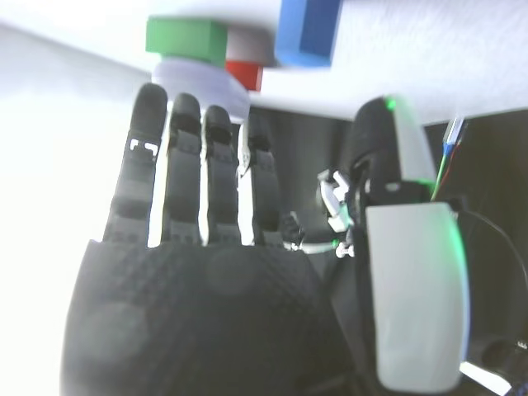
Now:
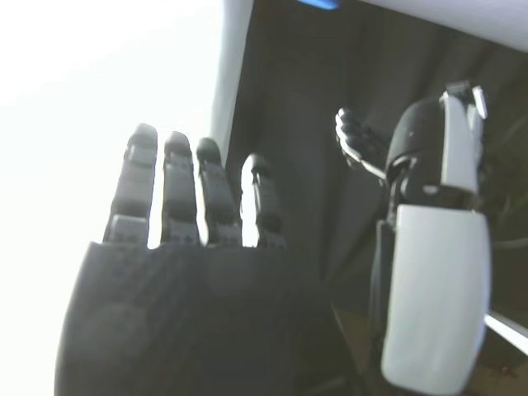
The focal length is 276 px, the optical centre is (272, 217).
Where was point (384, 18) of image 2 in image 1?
[292, 119]
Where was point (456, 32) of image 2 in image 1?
[347, 121]
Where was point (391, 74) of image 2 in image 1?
[308, 157]
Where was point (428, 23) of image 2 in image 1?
[325, 118]
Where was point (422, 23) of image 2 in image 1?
[321, 118]
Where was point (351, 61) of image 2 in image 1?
[275, 152]
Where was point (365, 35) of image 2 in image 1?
[280, 132]
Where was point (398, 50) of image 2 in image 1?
[308, 140]
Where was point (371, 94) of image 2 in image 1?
[296, 174]
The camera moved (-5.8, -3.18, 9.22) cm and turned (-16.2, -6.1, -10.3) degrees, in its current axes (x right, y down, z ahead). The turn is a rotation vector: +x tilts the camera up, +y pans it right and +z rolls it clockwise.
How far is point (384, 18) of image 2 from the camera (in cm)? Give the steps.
Same point in image 1: (292, 119)
Lens distortion: too large to triangulate
Depth ≈ 76.4 cm
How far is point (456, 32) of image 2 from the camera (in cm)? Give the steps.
Same point in image 1: (347, 121)
Lens distortion: too large to triangulate
Depth ≈ 72.6 cm
